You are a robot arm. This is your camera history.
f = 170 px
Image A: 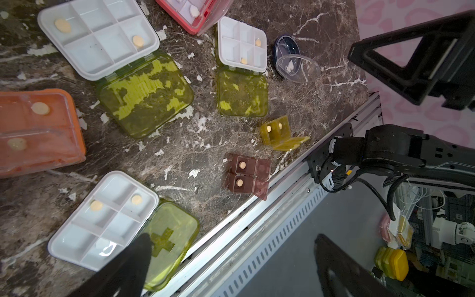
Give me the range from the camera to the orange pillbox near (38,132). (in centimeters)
About 15.5 cm.

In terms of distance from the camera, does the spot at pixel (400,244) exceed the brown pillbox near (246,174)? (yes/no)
Yes.

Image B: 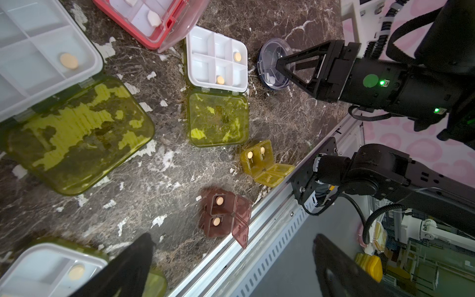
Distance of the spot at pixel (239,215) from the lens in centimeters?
About 22.6 cm.

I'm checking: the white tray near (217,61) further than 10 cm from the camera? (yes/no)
Yes.

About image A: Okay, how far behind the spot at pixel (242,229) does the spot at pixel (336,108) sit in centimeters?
About 14.6 cm.

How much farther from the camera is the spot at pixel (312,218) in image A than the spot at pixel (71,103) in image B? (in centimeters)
24.1 cm.

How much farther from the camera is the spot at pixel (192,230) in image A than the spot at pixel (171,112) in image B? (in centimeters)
3.9 cm.

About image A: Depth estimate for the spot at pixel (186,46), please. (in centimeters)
About 23.6 cm.

